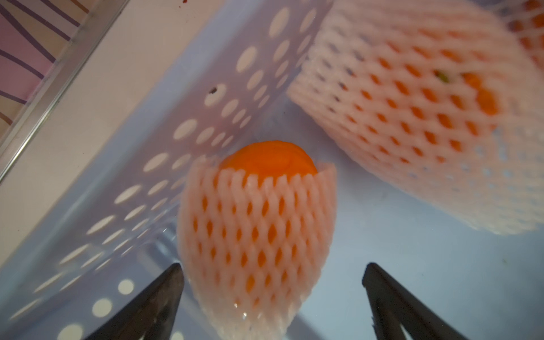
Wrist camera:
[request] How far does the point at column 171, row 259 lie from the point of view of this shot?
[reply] Approximately 13.6 cm
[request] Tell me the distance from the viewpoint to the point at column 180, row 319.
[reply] Approximately 12.8 cm
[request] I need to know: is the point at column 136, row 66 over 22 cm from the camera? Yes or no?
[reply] No
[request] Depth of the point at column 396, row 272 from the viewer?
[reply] Approximately 13.1 cm
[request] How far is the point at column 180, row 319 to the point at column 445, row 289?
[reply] Approximately 18.2 cm
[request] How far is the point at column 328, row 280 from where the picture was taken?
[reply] Approximately 13.3 cm
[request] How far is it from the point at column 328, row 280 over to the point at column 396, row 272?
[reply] Approximately 4.7 cm
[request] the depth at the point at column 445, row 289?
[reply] Approximately 13.1 cm
